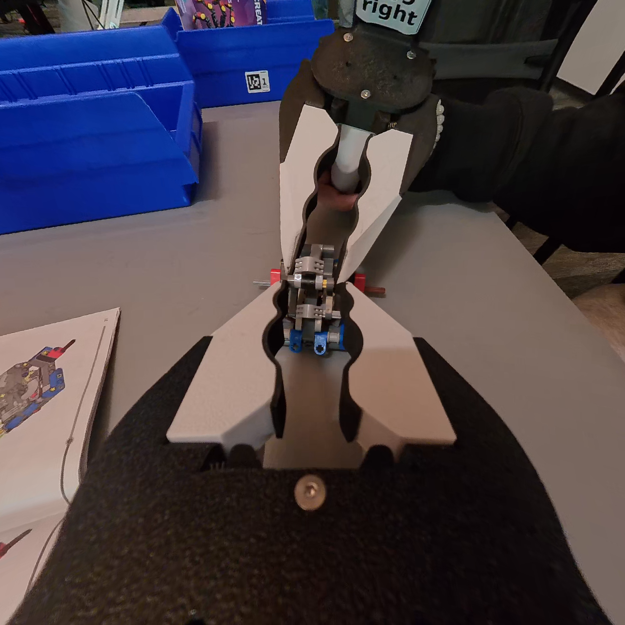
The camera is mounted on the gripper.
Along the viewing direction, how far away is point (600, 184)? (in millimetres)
About 237 millimetres
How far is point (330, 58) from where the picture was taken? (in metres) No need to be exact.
About 0.16 metres
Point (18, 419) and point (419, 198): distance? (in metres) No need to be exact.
About 0.36 metres
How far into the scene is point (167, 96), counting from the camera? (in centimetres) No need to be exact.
About 34 centimetres
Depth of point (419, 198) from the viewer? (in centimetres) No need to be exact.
About 28 centimetres
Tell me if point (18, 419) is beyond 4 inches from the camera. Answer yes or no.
Yes
